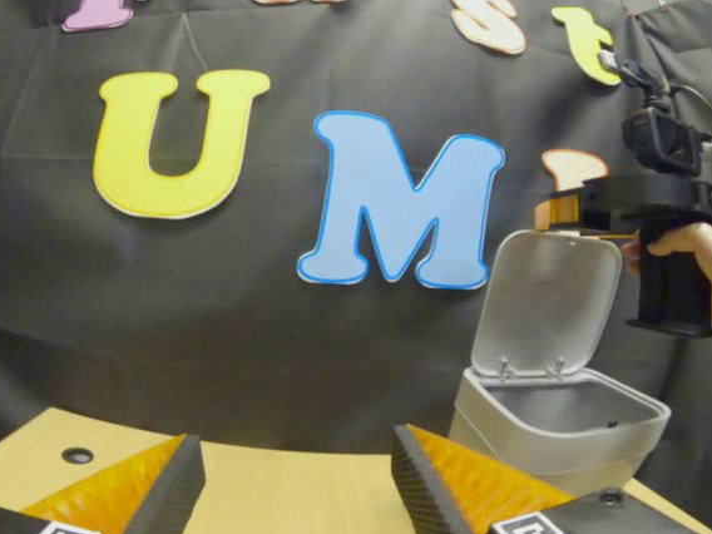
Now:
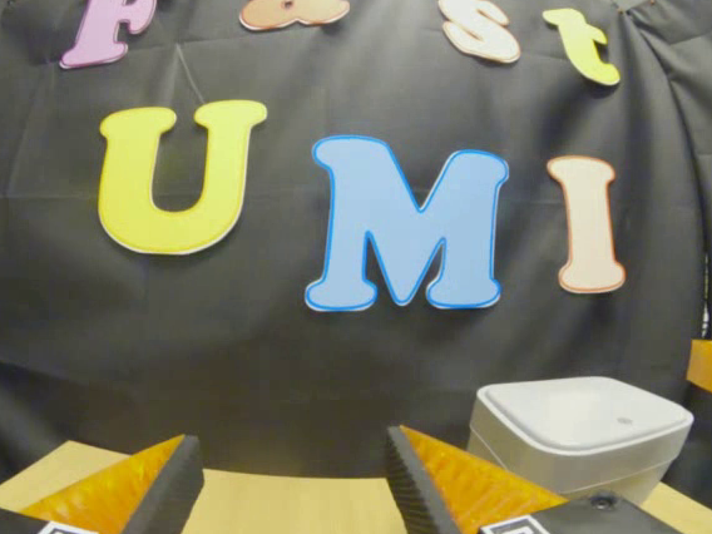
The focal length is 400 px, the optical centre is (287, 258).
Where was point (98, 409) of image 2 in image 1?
[81, 375]
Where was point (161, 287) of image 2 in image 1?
[151, 252]
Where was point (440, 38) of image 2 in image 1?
[448, 24]
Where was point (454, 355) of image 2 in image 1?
[439, 335]
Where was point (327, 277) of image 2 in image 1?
[320, 249]
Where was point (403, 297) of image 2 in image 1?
[393, 274]
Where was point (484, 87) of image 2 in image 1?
[487, 75]
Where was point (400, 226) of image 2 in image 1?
[395, 203]
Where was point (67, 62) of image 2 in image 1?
[69, 25]
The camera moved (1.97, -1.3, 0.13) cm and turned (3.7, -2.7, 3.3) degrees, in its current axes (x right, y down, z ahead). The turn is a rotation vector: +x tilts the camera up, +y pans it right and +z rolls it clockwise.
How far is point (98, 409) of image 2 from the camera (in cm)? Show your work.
In image 1: (81, 375)
Lens distortion: too large to triangulate
Depth ≈ 72.0 cm
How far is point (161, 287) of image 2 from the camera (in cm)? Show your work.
In image 1: (151, 252)
Lens distortion: small
Corrected for the turn = (151, 252) rotated by (-3.7, 2.7, -3.3) degrees = (172, 285)
Parallax in x = 172 - 161 = 11 px
Pixels from centre = 172 - 287 = -115 px
Depth = (focal length · move right - pixels from centre · move ahead) / parallax = (400 · 1.97 - (-115) · 0.13) / 11 = (788 - (-14.95)) / 11 = 802.95 / 11 = 73.0 cm
